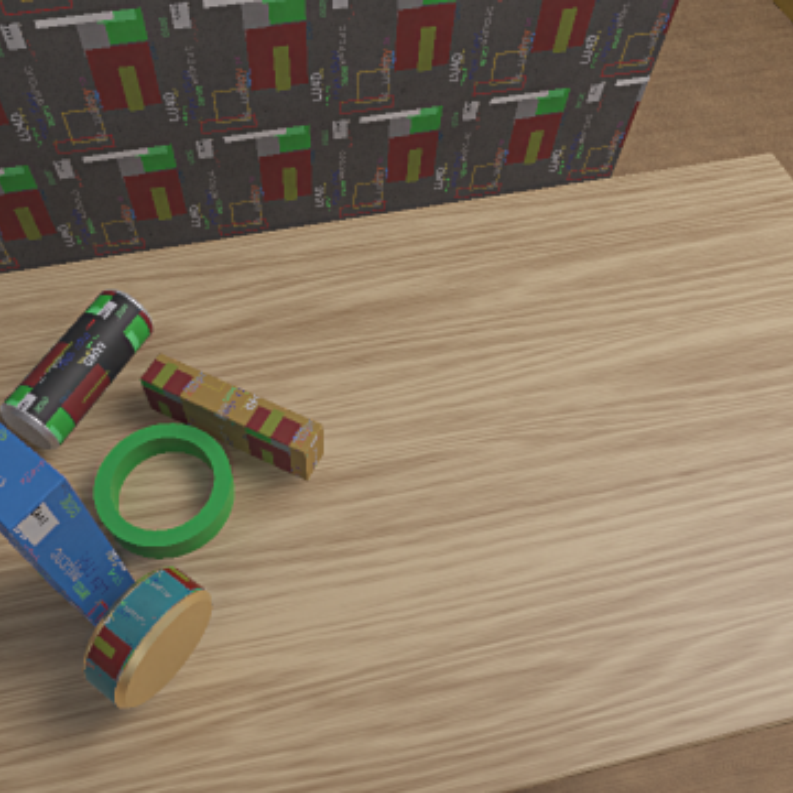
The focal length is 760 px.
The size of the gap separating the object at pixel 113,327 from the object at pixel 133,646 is 0.150m.
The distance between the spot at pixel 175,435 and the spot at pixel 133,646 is 0.184m.
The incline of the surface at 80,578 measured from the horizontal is 90°.
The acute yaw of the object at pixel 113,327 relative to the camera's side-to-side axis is 65°.
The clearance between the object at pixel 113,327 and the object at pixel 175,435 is 0.039m.
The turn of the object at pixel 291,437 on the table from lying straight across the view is 25°.
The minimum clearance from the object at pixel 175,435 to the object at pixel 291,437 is 0.008m.
